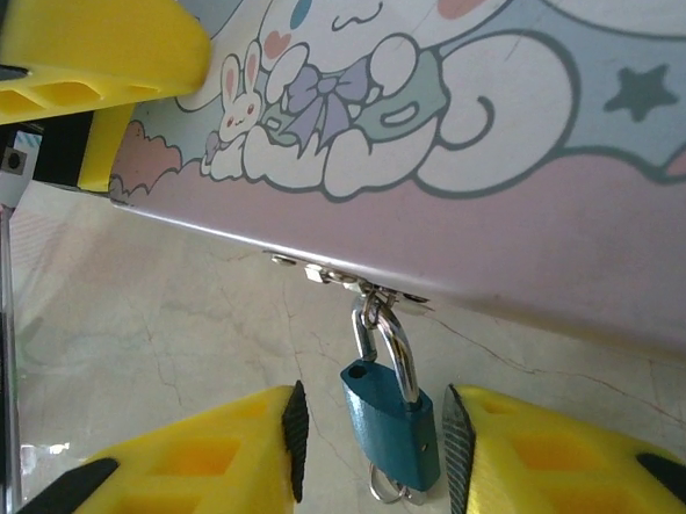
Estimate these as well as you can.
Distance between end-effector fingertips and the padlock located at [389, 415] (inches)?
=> 0.4 inches
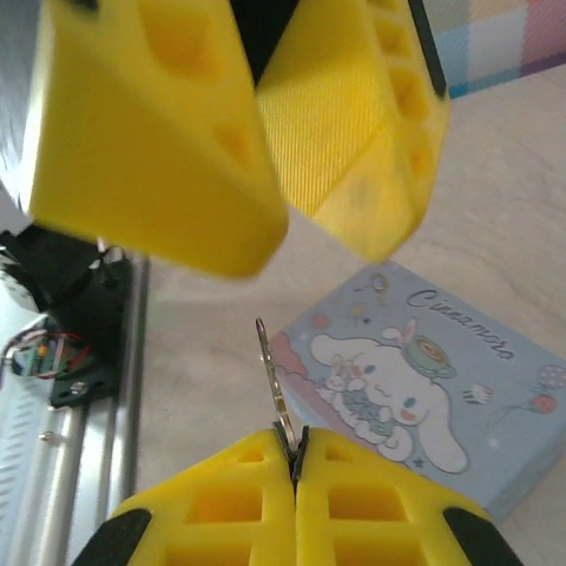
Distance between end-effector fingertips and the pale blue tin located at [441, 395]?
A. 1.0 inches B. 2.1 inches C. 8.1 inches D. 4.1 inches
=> C
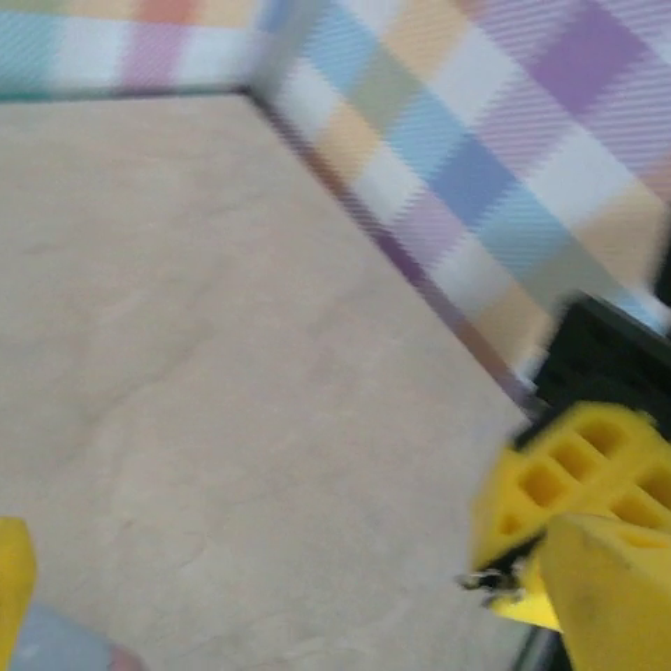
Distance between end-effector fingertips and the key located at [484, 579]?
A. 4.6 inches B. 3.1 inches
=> B
